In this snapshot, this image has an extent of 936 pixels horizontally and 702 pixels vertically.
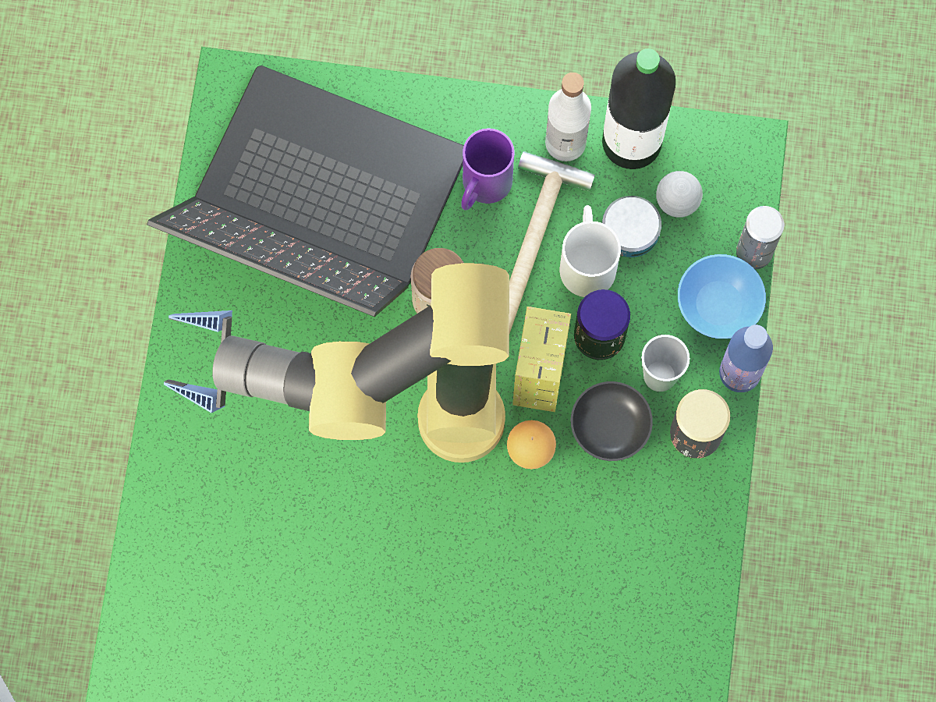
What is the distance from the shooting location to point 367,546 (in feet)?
10.903

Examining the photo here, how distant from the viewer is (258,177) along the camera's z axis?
11.341 feet

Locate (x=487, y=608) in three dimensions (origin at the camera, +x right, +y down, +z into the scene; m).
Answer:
(0.028, 0.358, 3.300)

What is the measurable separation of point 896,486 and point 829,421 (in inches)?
6.54

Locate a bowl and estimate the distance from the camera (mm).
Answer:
(721, 296), 3419 mm

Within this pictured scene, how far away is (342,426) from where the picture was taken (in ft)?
9.498

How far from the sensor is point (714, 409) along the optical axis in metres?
3.265

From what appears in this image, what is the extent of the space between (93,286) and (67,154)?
265 mm

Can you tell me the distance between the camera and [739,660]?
4179mm

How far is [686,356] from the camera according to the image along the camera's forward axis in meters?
3.302

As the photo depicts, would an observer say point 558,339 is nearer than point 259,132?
Yes

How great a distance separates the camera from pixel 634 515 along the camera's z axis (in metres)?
3.336

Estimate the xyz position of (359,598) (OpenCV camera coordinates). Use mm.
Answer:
(-150, 344, 3303)

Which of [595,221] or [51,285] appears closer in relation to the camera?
[595,221]

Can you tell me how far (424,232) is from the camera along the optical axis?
135.24 inches

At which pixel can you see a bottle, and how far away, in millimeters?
(746,359), 3245 millimeters

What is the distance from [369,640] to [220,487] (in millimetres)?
303

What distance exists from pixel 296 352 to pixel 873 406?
5.427 feet
